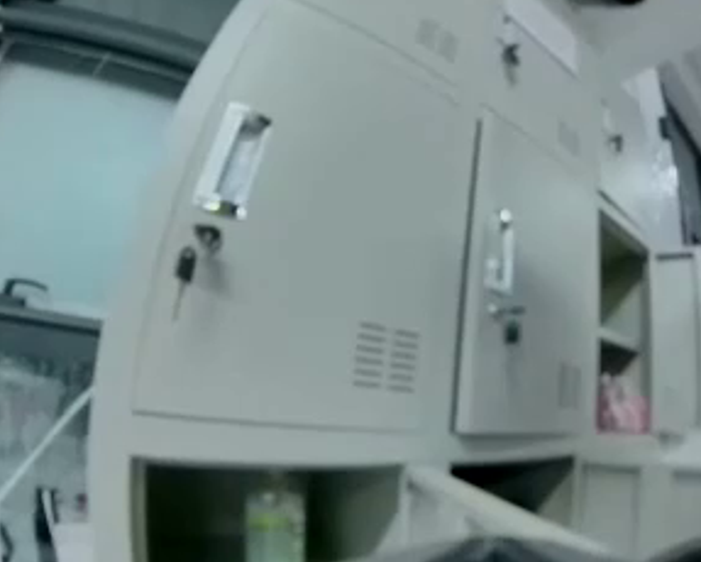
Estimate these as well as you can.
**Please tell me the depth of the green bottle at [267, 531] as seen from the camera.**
36.7 centimeters

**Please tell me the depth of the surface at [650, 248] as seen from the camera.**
63.9 centimeters

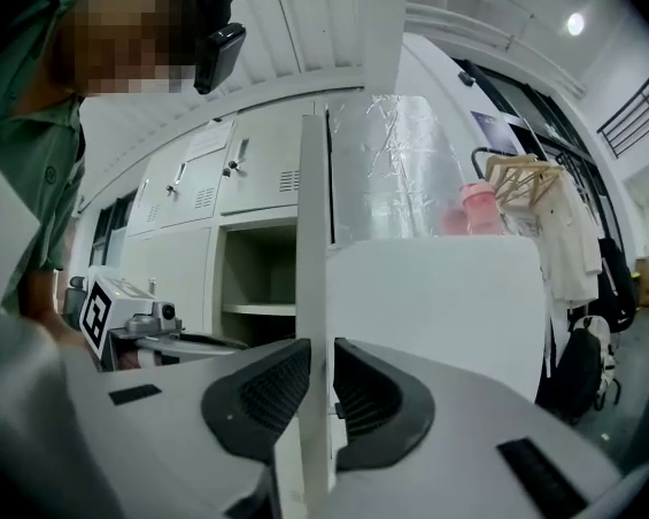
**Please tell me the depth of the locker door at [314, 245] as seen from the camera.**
11.8 centimeters

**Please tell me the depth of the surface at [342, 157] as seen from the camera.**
43.1 centimeters

